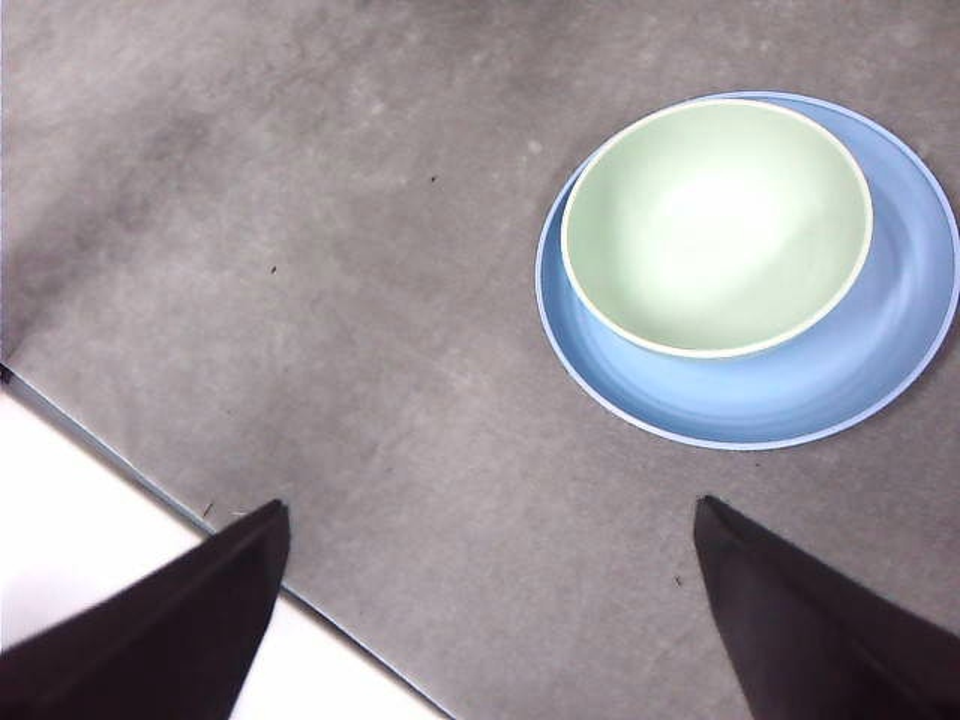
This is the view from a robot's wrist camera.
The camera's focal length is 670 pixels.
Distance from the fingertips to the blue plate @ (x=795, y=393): 10 inches.
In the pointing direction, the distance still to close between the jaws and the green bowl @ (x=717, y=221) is 11 inches.
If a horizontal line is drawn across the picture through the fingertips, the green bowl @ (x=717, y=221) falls above it.
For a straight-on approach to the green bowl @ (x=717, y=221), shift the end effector 5 inches to the right and 0 inches up.
